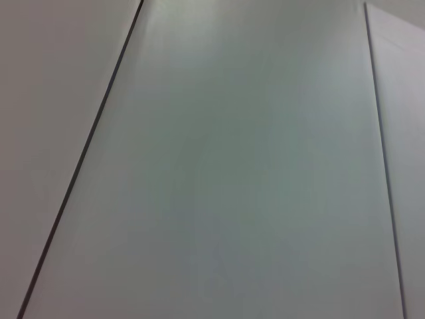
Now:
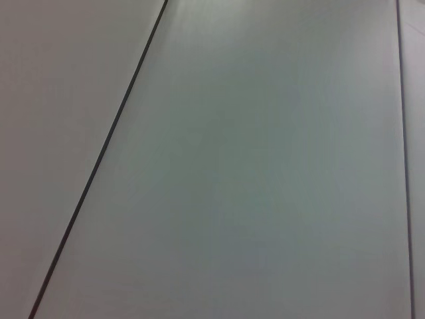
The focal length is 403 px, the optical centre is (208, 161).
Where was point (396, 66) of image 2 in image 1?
[370, 77]
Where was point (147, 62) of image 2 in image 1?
[118, 84]
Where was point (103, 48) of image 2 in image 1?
[71, 71]
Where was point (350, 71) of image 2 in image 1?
[325, 84]
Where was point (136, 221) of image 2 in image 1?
[113, 253]
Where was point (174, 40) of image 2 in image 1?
[146, 60]
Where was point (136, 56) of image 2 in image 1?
[106, 78]
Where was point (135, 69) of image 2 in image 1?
[105, 91]
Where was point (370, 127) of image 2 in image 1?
[348, 139]
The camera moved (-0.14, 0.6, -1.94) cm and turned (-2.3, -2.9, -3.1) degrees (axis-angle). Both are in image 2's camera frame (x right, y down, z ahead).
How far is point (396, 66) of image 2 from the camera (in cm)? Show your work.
In image 1: (370, 77)
Lens distortion: small
Without the rotation = (370, 77) rotated by (2.3, 2.9, 3.1) degrees = (401, 68)
Shift in x = 401 - 396 = 5 px, too small to triangulate
Depth ~ 71.3 cm
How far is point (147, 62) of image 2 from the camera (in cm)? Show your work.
In image 1: (118, 84)
Lens distortion: small
Without the rotation = (118, 84) rotated by (2.3, 2.9, 3.1) degrees = (143, 64)
Shift in x = 143 - 147 = -4 px, too small to triangulate
Depth ~ 49.1 cm
